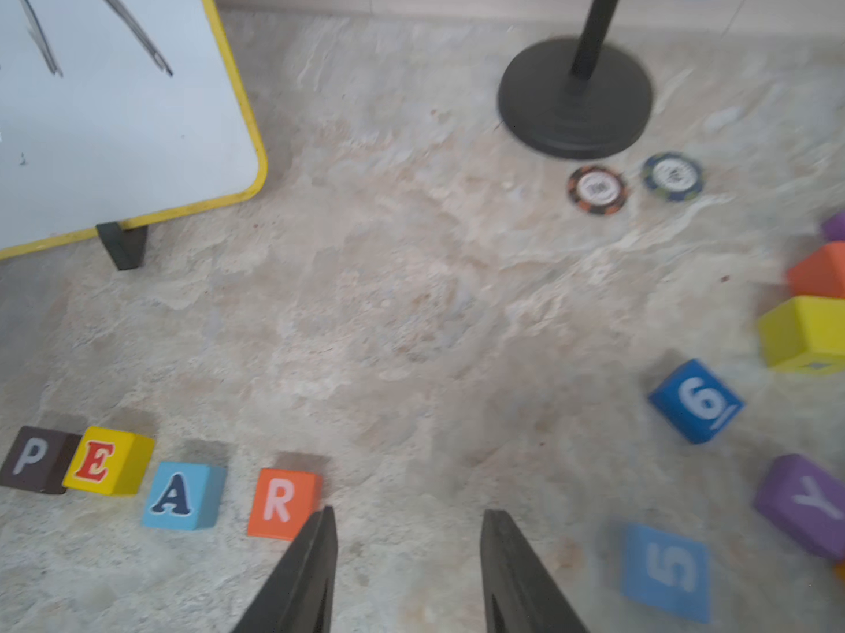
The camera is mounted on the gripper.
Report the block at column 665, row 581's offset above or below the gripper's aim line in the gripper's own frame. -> down by 0.089 m
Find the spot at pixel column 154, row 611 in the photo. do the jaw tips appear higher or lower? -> higher
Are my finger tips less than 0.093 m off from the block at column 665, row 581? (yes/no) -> no
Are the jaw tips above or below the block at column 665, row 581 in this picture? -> above
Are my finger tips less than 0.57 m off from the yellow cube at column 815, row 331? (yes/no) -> yes
